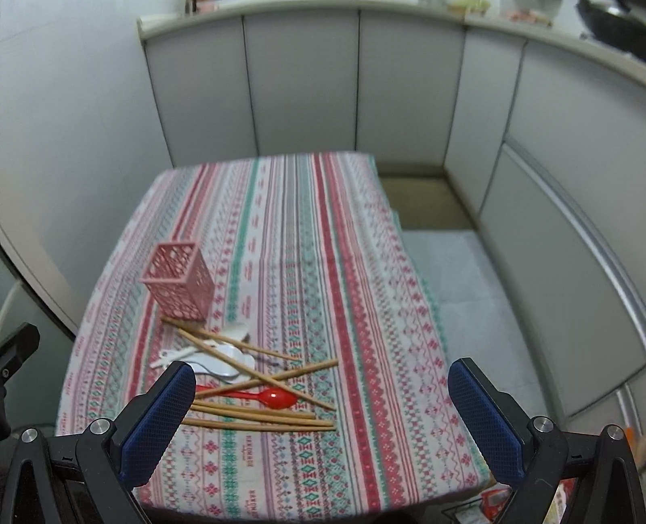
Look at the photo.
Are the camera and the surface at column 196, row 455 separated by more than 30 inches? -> nope
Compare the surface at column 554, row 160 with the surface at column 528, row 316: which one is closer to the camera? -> the surface at column 554, row 160
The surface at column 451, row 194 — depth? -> 46.9 inches
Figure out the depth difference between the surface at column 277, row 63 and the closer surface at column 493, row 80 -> 6.7 inches
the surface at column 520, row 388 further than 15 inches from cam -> yep
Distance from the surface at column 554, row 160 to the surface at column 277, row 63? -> 37.2 inches
